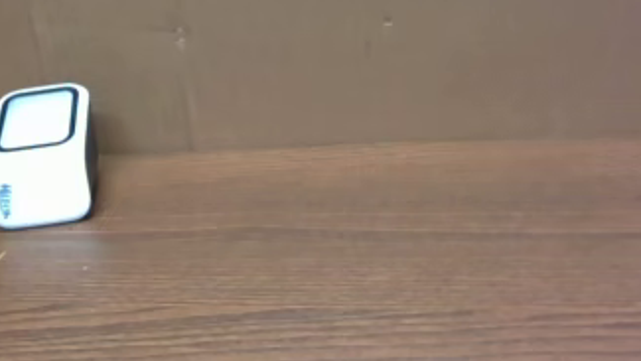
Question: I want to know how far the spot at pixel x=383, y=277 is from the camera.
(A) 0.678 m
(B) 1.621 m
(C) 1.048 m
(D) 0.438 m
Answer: D

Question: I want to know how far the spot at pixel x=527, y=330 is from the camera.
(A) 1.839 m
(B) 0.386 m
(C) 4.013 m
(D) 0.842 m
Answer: B

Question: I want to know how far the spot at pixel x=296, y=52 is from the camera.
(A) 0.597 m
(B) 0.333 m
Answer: A

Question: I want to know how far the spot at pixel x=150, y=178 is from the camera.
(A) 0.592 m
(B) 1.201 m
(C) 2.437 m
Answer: A

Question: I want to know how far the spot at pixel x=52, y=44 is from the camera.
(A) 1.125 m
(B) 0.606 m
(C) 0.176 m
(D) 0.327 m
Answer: B

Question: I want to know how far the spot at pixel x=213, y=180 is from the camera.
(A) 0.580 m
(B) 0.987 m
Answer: A

